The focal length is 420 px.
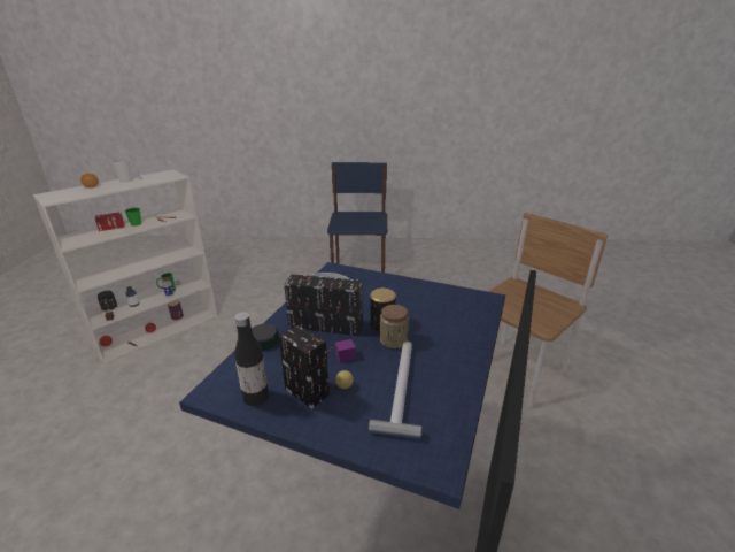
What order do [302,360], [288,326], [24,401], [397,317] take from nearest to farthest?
[302,360] < [397,317] < [288,326] < [24,401]

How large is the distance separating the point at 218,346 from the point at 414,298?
1.666 metres

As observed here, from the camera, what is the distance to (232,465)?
188.6cm

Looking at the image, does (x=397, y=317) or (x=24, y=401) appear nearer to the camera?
(x=397, y=317)

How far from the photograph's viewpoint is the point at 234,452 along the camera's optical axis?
1944 millimetres

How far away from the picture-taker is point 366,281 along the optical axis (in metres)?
1.503

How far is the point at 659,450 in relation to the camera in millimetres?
1949

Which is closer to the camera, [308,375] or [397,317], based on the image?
[308,375]

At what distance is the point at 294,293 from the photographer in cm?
119.2

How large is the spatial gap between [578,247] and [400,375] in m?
1.481

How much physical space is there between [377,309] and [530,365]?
1.618 meters

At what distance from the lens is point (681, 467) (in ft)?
6.133

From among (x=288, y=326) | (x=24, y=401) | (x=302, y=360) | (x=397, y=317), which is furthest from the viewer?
(x=24, y=401)

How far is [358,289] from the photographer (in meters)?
1.160

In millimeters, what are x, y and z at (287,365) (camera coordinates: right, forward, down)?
(-184, 977, 205)

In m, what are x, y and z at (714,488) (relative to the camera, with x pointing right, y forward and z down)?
(1.458, 1.782, 0.889)

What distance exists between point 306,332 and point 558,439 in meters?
1.603

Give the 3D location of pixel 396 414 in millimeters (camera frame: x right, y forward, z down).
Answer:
(64, 930, 303)

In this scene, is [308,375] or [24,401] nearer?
[308,375]

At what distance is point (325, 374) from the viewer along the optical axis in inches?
38.40

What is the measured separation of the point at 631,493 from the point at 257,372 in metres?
1.709

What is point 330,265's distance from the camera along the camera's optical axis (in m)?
1.613

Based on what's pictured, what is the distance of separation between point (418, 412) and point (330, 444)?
214 mm
